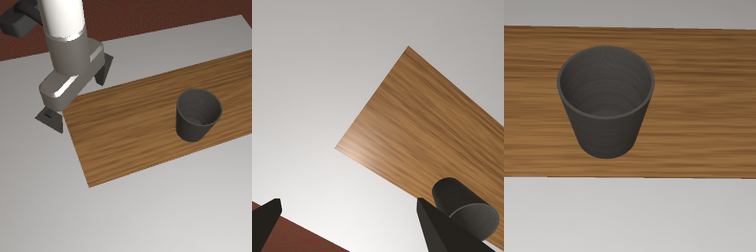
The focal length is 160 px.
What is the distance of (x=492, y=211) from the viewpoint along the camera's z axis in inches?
11.35

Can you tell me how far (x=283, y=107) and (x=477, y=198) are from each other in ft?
1.18

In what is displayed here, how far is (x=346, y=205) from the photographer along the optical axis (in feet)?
1.17

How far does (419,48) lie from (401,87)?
0.219 feet

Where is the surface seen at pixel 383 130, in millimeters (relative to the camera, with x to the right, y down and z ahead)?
(11, 8, 307)

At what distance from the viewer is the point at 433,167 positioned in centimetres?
34.2

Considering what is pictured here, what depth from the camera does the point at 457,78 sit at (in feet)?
0.96

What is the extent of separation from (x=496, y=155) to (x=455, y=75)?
186 millimetres

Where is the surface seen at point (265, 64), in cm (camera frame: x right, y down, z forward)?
(-18.1, -9.9, 25.6)

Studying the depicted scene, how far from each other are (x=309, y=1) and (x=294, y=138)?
0.22 m

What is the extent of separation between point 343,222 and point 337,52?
1.159 feet

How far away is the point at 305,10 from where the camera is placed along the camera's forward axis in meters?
0.24

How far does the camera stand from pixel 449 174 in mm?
351

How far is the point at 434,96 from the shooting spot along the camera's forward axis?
296 millimetres

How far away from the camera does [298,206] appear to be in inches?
13.63

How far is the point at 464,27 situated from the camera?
0.27 meters

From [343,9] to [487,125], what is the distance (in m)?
0.32

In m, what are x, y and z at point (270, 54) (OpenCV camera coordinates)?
(-0.172, -0.114, 0.252)
